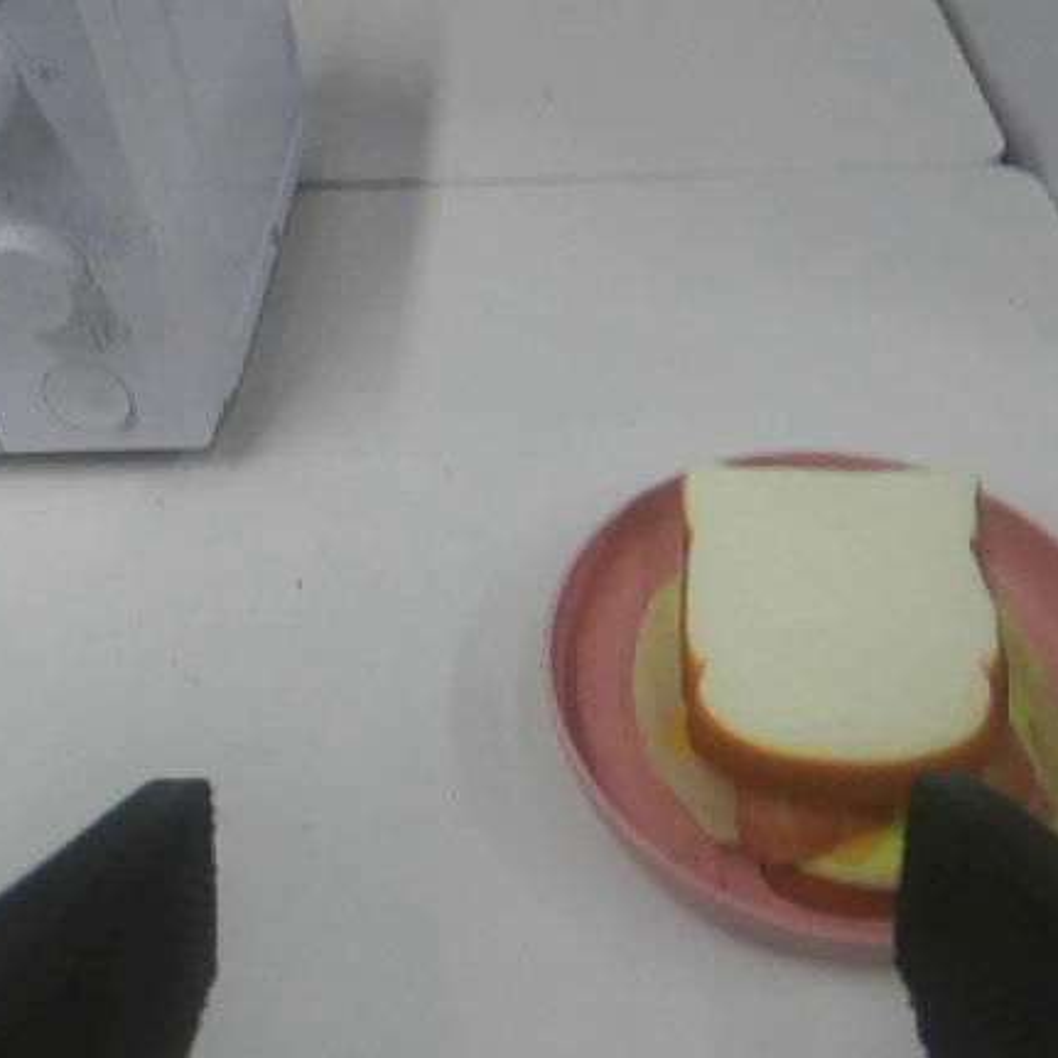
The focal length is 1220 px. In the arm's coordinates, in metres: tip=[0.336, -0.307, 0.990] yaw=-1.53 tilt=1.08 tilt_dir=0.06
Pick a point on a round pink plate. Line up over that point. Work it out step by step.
Round pink plate: at (592, 713)
Spot straight below the gripper: below the image
Error right in the image ≈ 0.013 m
Error up in the image ≈ 0.185 m
Image right, in the arm's axes = (cos(yaw), sin(yaw)) = (cos(-1.53), sin(-1.53)) = (0.041, -0.999)
Image up, in the arm's axes = (-sin(yaw), cos(yaw)) = (0.999, 0.041)
Move = error right * image right + error up * image up = 0.013 * (0.041, -0.999) + 0.185 * (0.999, 0.041) = (0.185, -0.005) m
Goal = tip + move = (0.336, -0.307) + (0.185, -0.005) = (0.521, -0.312) m
Distance to move = sqrt(0.185^2 + (-0.005)^2) = 0.185 m
Lined up before the move (within 0.02 m)? 0.185 >= 0.02, so no
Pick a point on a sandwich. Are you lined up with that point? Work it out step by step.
Sandwich: at (840, 614)
Spot straight below the gripper: below the image
Error right in the image ≈ 0.095 m
Error up in the image ≈ 0.192 m
Image right, in the arm's axes = (cos(yaw), sin(yaw)) = (cos(-1.53), sin(-1.53)) = (0.041, -0.999)
Image up, in the arm's axes = (-sin(yaw), cos(yaw)) = (0.999, 0.041)
Move = error right * image right + error up * image up = 0.095 * (0.041, -0.999) + 0.192 * (0.999, 0.041) = (0.196, -0.087) m
Goal = tip + move = (0.336, -0.307) + (0.196, -0.087) = (0.532, -0.394) m
Distance to move = sqrt(0.196^2 + (-0.087)^2) = 0.214 m
Lined up (within 0.02 m)? 0.214 >= 0.02, so no
